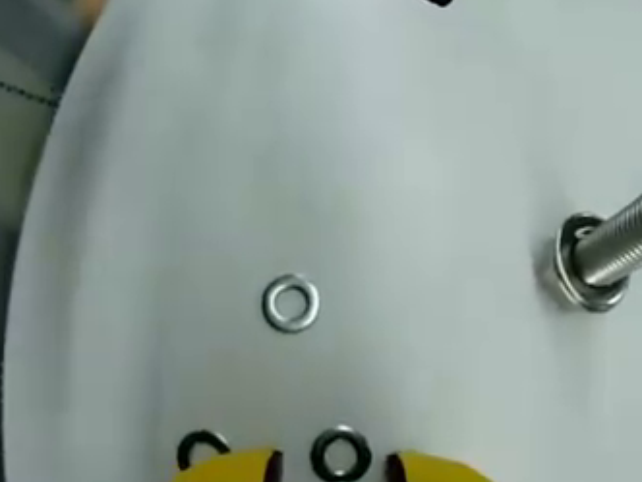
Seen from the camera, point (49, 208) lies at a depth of 0.152 meters.
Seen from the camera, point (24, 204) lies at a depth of 0.171 meters.
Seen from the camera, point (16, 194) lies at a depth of 0.167 meters.
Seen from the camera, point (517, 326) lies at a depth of 0.132 meters.
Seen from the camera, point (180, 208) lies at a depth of 0.150 meters.
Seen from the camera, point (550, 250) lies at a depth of 0.142 meters.
